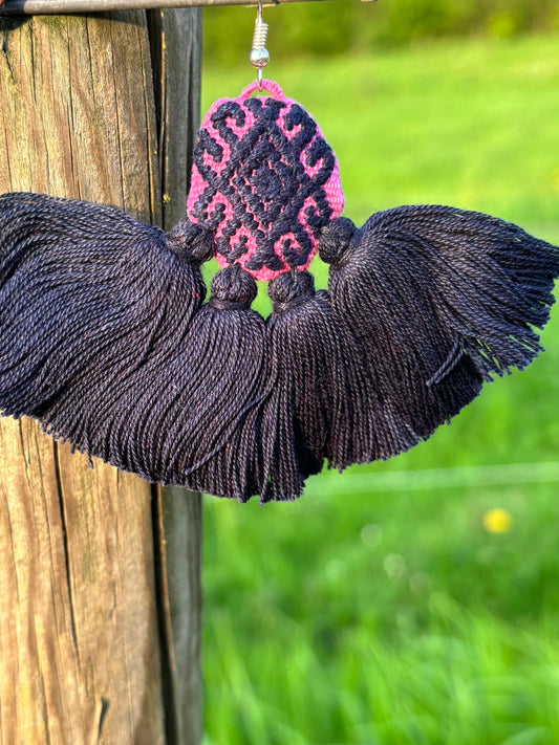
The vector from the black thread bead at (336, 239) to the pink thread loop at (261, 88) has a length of 0.03 m.
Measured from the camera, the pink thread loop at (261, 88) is 0.22 m away.
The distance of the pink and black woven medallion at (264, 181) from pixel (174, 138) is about 0.03 m.
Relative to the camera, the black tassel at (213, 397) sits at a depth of 0.22 m.
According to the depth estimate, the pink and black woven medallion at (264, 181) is 0.22 m from the camera.
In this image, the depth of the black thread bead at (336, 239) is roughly 0.22 m.
